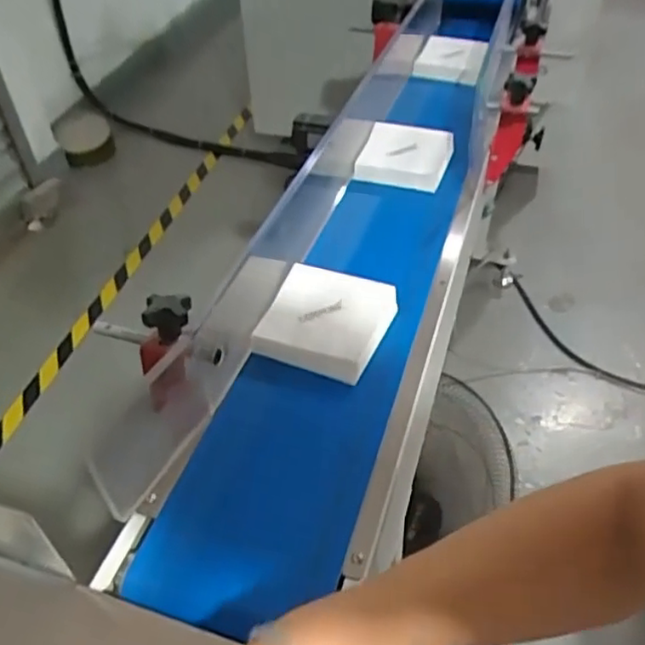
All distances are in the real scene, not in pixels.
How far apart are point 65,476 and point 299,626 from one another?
5.041 ft

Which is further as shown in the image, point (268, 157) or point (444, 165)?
point (268, 157)

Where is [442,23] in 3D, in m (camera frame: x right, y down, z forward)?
(0.249, -0.620, 1.316)

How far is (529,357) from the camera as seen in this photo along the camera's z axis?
1.710 m

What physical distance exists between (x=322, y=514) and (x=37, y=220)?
1.968m

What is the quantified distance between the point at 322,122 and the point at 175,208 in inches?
57.25

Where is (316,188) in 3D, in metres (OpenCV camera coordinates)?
(-0.008, -0.187, 0.888)

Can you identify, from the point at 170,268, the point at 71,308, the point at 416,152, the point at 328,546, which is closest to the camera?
the point at 328,546

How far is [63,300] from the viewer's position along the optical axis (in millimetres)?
2313

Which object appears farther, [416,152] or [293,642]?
[416,152]

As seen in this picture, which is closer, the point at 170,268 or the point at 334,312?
the point at 334,312

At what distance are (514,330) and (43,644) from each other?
1.384 meters

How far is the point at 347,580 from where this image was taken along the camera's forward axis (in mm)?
476

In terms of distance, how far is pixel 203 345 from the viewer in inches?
22.51

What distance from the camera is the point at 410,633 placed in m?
0.341

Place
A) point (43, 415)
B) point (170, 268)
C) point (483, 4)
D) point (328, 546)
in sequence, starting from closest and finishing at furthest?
point (328, 546) → point (483, 4) → point (43, 415) → point (170, 268)

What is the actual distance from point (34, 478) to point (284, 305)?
4.337 feet

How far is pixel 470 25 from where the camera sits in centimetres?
136.0

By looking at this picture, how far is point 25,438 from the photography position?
5.407 ft

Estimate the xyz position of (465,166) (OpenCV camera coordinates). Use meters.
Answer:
(0.216, -0.236, 0.961)

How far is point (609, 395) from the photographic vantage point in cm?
163.2

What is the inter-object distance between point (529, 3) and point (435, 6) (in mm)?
181

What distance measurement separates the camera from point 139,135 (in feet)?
8.392
